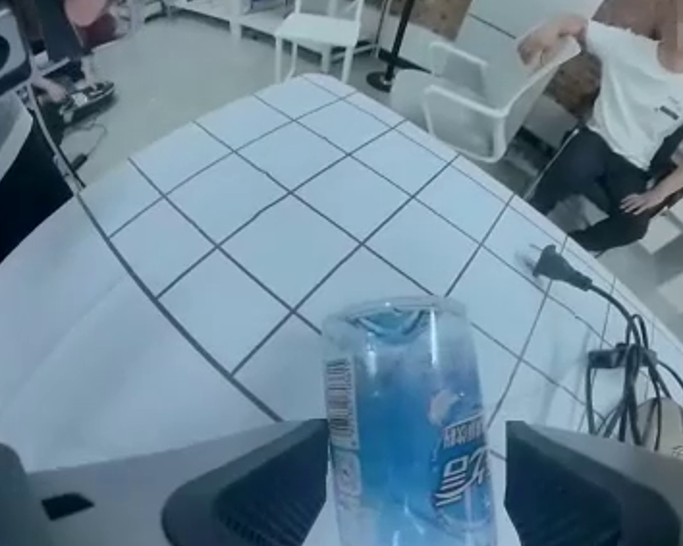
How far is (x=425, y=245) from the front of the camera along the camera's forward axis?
198 mm

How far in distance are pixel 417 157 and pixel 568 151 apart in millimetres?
1058

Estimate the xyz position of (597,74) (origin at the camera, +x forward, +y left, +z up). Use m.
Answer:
(1.101, -1.407, 1.208)

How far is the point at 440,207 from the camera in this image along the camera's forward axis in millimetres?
216

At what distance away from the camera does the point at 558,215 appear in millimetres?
1351

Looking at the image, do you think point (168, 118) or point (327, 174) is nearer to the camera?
point (327, 174)

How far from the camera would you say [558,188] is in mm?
921

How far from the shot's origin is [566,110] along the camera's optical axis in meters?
1.362

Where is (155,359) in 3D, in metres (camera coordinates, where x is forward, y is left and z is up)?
(0.149, 0.102, -0.045)

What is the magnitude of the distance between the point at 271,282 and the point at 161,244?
0.080 metres

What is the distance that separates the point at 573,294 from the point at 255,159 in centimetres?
27.3

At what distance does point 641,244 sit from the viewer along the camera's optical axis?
121.5 centimetres

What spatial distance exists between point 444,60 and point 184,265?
4.992 ft

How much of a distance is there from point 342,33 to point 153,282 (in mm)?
1604

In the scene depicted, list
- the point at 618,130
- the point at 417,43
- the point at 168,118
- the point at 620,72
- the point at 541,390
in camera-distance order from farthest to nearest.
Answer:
1. the point at 417,43
2. the point at 168,118
3. the point at 618,130
4. the point at 620,72
5. the point at 541,390

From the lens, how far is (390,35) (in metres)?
1.842

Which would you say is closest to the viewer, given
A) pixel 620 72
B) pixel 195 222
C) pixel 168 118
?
pixel 195 222

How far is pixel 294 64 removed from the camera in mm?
1673

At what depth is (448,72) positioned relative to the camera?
119.9cm

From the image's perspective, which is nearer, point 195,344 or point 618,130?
point 195,344

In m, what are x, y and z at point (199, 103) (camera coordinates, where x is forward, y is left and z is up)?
(1.507, 0.826, 0.938)

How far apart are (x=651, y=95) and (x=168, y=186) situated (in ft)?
4.504
